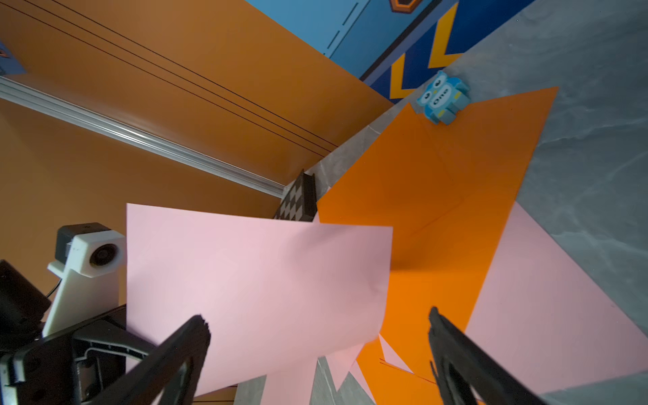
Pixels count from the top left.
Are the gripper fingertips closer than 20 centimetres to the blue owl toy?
No
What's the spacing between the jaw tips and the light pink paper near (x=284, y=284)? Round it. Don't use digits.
Eleven centimetres
